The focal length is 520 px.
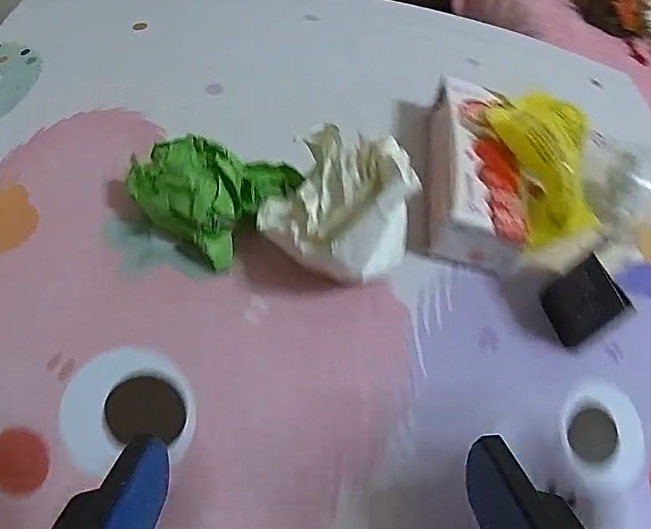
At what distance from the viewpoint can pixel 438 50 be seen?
0.420 m

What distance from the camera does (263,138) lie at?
1.076ft

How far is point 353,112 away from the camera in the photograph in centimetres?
35.5

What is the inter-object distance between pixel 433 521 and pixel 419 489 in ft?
0.058

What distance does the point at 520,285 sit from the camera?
0.300 meters

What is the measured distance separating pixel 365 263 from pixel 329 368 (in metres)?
0.055

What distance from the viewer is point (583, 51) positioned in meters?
0.766

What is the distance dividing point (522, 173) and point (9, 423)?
1.025 ft

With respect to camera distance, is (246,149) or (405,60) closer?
(246,149)

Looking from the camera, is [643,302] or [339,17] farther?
[339,17]

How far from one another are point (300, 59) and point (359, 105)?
0.066 m

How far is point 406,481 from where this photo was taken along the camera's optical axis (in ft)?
0.750

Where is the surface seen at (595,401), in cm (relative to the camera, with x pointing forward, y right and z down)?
(26.6, 15.9, 7.7)

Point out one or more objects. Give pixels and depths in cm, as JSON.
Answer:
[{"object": "crumpled white tissue", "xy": [345, 211], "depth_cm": 24.1}, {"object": "crumpled green paper ball", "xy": [202, 190], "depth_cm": 25.9}]

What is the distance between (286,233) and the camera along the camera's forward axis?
252 millimetres

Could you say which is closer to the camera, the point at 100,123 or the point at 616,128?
the point at 100,123

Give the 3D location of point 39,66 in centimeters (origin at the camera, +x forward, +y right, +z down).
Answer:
(34.3, -22.2, -16.1)

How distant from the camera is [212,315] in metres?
0.258
